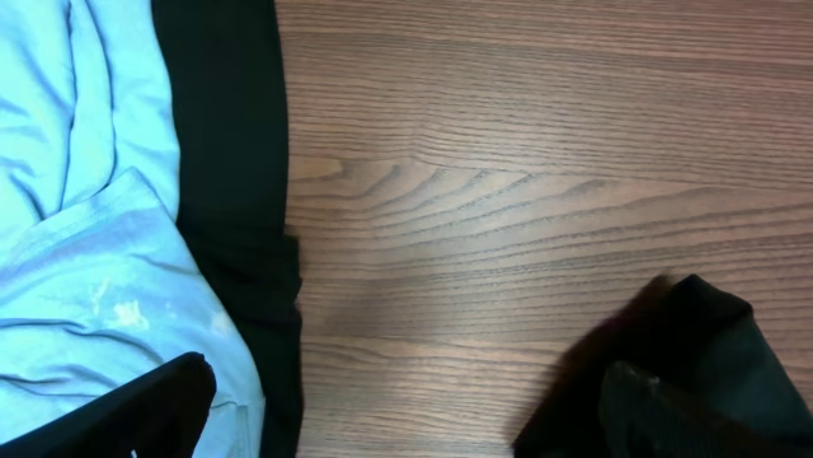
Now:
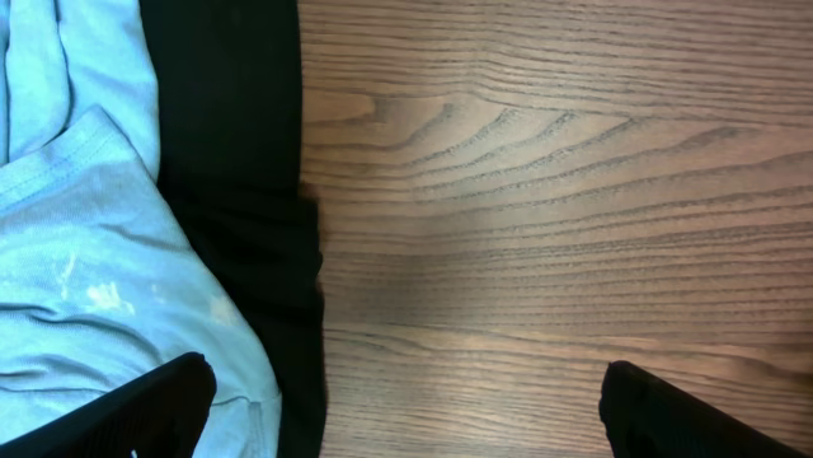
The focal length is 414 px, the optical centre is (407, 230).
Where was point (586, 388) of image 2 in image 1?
[515, 387]
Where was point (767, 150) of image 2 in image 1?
[628, 196]
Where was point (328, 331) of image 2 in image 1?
[305, 344]
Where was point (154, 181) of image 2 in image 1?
[174, 222]
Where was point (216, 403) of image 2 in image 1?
[212, 406]
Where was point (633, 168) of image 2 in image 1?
[534, 210]
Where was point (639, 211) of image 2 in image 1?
[542, 242]
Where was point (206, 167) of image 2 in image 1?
[213, 212]
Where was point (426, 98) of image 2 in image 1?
[379, 161]
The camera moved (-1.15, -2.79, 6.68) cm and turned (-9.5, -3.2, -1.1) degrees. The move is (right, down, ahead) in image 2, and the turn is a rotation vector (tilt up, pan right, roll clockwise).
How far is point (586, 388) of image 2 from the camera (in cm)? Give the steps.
Same point in image 1: (515, 387)
Lens distortion: small
With the camera's turn undone = (515, 387) rotated by (9.5, 3.2, 1.1) degrees = (532, 316)
Parallax in y = 316 - 388 = -72 px
Pixels from centre = 316 - 230 = 86 px
Depth = (focal length × move down - pixels from centre × move ahead) / parallax = (414 × (-2.79) - 86 × 6.68) / (-72) = (-1155.06 - 574.48) / (-72) = -1729.54 / (-72) = 24.0 cm
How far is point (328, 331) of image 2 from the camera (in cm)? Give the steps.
Same point in image 1: (305, 344)
Lens distortion: small
With the camera's turn undone = (305, 344) rotated by (9.5, 3.2, 1.1) degrees = (331, 270)
Parallax in y = 270 - 331 = -61 px
Pixels from centre = 270 - 230 = 40 px
Depth = (focal length × move down - pixels from centre × move ahead) / parallax = (414 × (-2.79) - 40 × 6.68) / (-61) = (-1155.06 - 267.2) / (-61) = -1422.26 / (-61) = 23.3 cm
